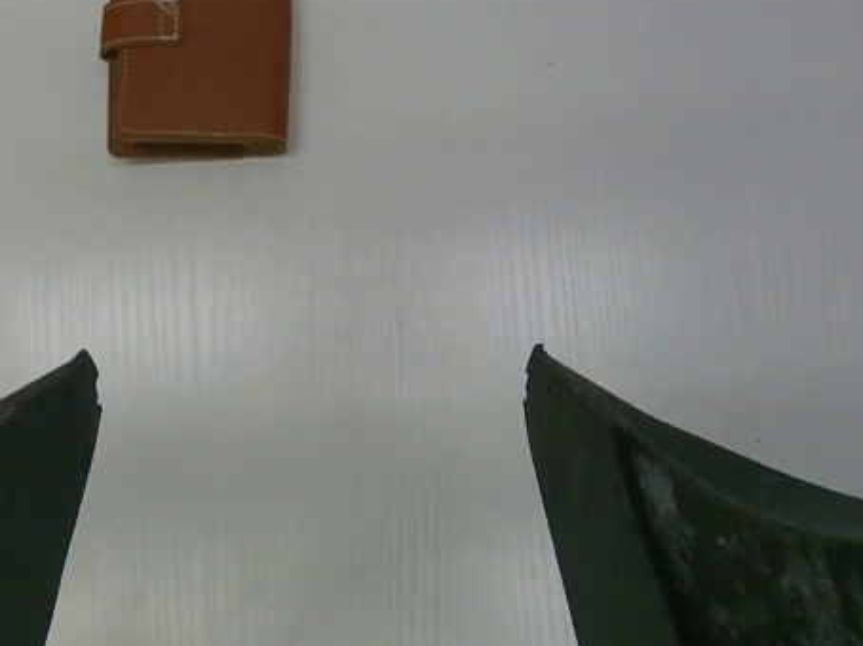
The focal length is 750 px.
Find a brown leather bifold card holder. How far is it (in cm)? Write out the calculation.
Position in the image: (196, 18)
Edge pixels: (101, 32), (289, 32)
Size in pixels = 289 − 101 = 188 px
Actual size ≈ 8.0 cm
Distance = focal length × actual size ÷ size in pixels = 750 × 8.0 ÷ 188 = 31.9 cm
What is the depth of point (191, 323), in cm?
31.9
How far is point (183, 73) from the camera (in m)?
0.310
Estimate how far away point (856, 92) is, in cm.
30.8
